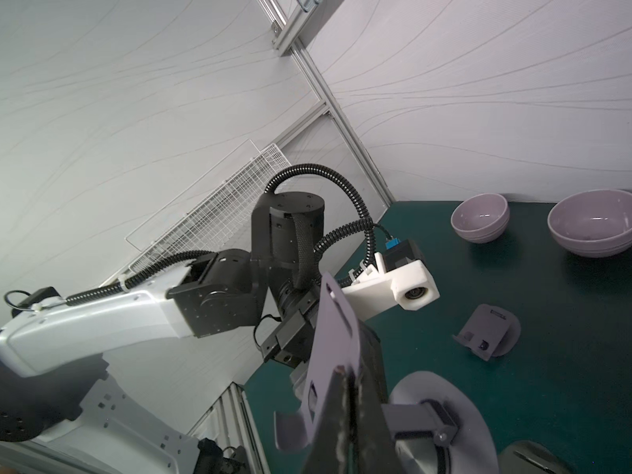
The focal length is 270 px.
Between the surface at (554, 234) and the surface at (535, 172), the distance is 16.8cm.
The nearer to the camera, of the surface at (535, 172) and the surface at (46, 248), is the surface at (535, 172).
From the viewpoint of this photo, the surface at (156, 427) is 41.4cm away.
